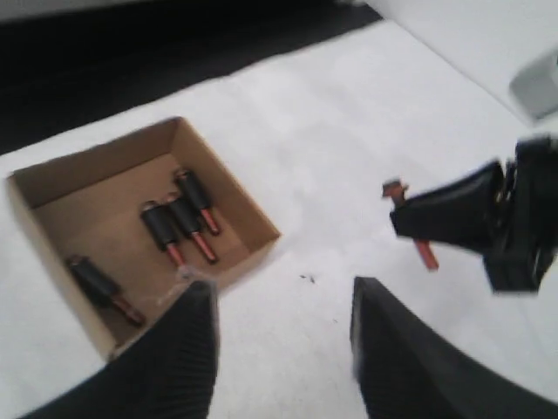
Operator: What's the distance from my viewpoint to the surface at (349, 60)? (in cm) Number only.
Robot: 54.8
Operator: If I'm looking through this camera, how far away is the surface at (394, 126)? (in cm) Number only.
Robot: 50.5
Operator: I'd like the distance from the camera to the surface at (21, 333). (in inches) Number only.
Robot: 11.2
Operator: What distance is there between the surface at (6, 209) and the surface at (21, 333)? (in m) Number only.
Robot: 0.094
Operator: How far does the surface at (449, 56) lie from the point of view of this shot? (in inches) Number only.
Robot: 24.3
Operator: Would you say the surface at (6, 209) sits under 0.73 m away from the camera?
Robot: Yes
